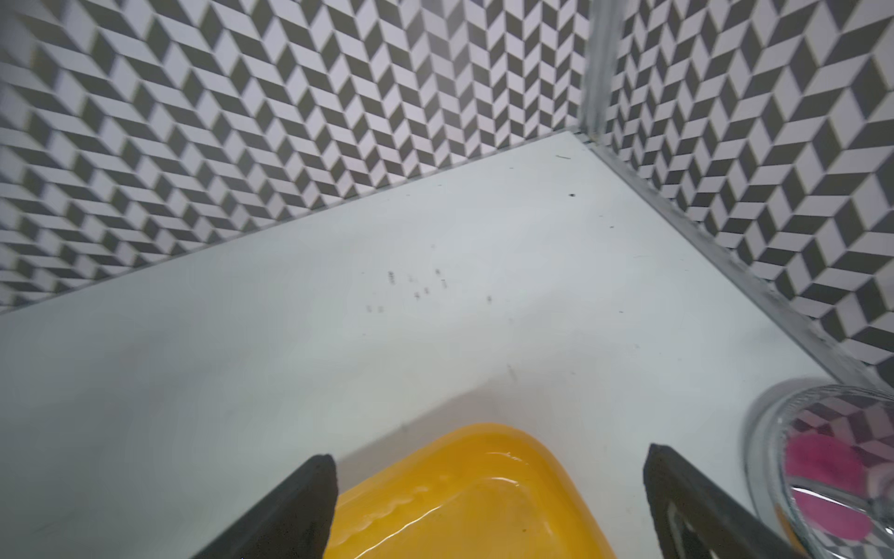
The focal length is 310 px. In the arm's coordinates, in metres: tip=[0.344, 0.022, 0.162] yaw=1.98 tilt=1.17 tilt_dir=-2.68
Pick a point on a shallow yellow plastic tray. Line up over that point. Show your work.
Shallow yellow plastic tray: at (482, 495)
Spot straight below the gripper: (496, 523)
Gap right in the picture ≈ -0.009 m
Gap up in the picture ≈ 0.015 m
Picture right, in the arm's axes = (cos(yaw), sin(yaw)) = (cos(1.98), sin(1.98)) = (-0.398, 0.917)
Picture up, in the arm's axes = (-sin(yaw), cos(yaw)) = (-0.917, -0.398)
Move = gap right · picture right + gap up · picture up = -0.009 · (-0.398, 0.917) + 0.015 · (-0.917, -0.398) = (-0.010, -0.014) m
Goal = tip + move = (0.344, 0.022) + (-0.010, -0.014) = (0.334, 0.008) m
Length of the move = √((-0.010)² + (-0.014)²) = 0.017 m
Already lined up (within 0.02 m)? 0.017 < 0.02, so yes
